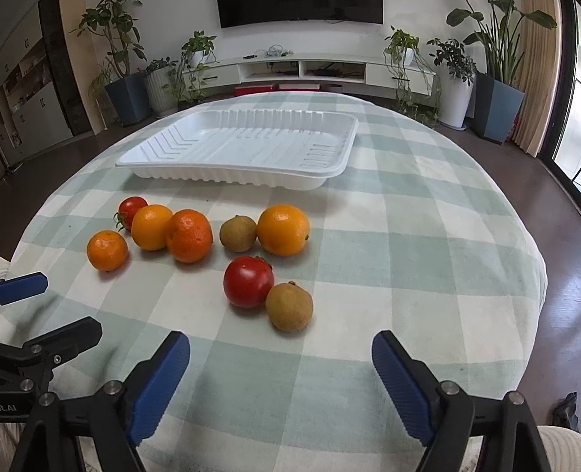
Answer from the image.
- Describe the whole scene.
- A table covered with a pale checked cloth holds several round orange, red and brownish fruits in front of an empty white tray. Black and blue gripper parts show at the lower edge of the view. Behind the table are potted plants, a low white cabinet and a dark screen on the wall.
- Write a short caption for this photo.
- Assorted round fruit sits beside an empty white tray on a checked tabletop.
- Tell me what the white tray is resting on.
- The white tray is on the checked cloth that covers the table.
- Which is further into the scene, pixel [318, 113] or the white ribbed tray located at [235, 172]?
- pixel [318, 113]
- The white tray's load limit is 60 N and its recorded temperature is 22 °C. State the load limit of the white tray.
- 60 N
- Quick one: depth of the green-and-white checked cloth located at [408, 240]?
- 19.1 centimeters
